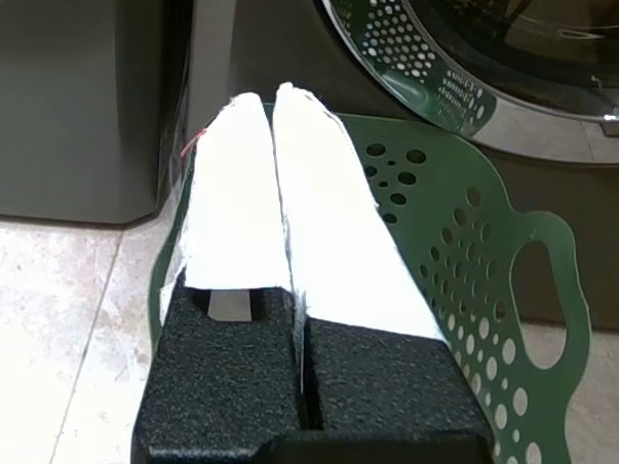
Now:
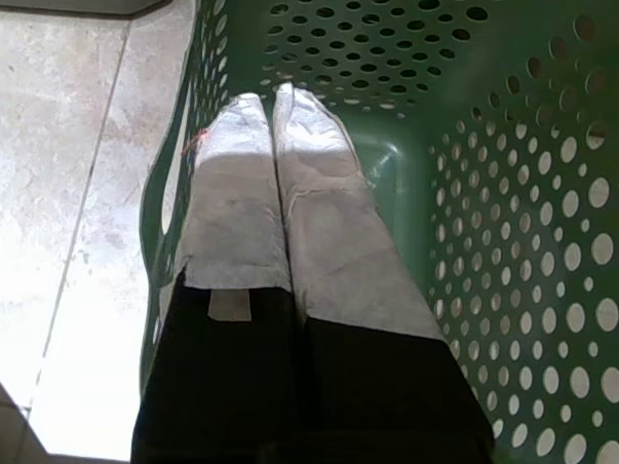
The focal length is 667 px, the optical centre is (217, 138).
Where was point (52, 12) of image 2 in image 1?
[58, 223]
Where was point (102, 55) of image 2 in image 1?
[97, 258]
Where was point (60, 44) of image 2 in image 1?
[62, 249]
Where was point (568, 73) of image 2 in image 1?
[468, 233]
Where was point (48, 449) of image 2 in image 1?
out of view
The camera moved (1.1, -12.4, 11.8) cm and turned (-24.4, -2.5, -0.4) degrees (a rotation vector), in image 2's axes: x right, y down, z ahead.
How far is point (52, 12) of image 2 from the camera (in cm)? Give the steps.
Match in image 1: (58, 223)
Lens distortion: small
With the camera's turn undone = (58, 223) rotated by (24.4, 2.5, 0.4) degrees = (84, -68)
Parallax in y = -68 − 12 = -80 px
Pixels from centre = -68 − 138 = -206 px
Depth = (focal length × move down − pixels from centre × move ahead) / parallax = (667 × (-12.4) − (-206) × 11.8) / (-80) = (-8270.8 − (-2430.8)) / (-80) = -5840 / (-80) = 73.0 cm
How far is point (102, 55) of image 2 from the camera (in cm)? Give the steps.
Match in image 1: (97, 258)
Lens distortion: small
With the camera's turn undone = (97, 258) rotated by (24.4, 2.5, 0.4) degrees = (126, -31)
Parallax in y = -31 − 55 = -86 px
Pixels from centre = -31 − 138 = -169 px
Depth = (focal length × move down − pixels from centre × move ahead) / parallax = (667 × (-12.4) − (-169) × 11.8) / (-86) = (-8270.8 − (-1994.2)) / (-86) = -6276.6 / (-86) = 73.0 cm
